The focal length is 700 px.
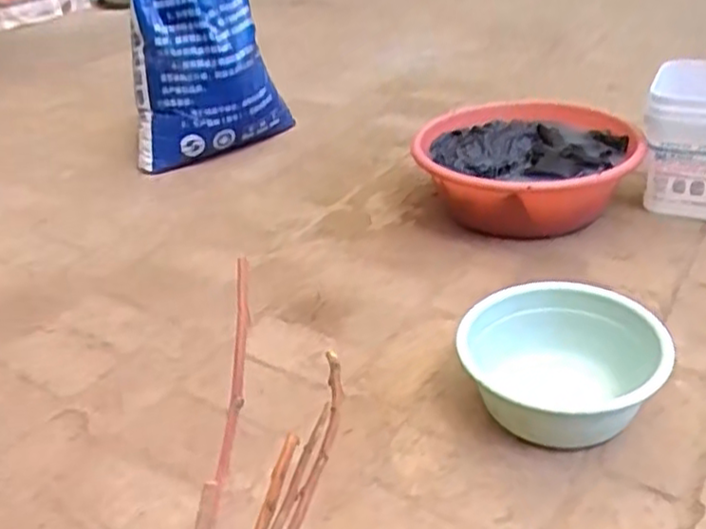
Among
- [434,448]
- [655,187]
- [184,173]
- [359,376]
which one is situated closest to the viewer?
[434,448]

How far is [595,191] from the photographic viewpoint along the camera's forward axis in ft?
4.164

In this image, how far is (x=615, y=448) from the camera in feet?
3.021

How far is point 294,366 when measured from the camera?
1.107 metres

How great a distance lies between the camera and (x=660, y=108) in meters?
1.277

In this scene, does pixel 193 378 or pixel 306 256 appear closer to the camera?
pixel 193 378

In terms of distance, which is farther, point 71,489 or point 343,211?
point 343,211

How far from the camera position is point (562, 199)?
125.8cm

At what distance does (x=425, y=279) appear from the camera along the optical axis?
125.8 cm

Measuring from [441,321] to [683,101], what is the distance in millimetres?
596

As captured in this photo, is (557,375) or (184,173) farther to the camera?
(184,173)

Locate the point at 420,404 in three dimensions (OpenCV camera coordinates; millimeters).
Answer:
(98, 202, 1016)

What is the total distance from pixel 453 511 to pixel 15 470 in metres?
0.623

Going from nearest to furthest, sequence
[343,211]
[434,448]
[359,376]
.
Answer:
[434,448] → [359,376] → [343,211]

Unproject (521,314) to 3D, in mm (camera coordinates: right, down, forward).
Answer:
(240, 71, 1006)

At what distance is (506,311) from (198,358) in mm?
487

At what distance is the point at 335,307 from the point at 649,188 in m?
0.658

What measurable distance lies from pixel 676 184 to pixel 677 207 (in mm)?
51

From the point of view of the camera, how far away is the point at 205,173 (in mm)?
1727

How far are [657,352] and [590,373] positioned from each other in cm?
8.9

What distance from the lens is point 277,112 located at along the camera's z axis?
1861 millimetres

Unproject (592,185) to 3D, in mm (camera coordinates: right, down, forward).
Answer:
(426, -141, 1254)

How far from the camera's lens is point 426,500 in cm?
87.4
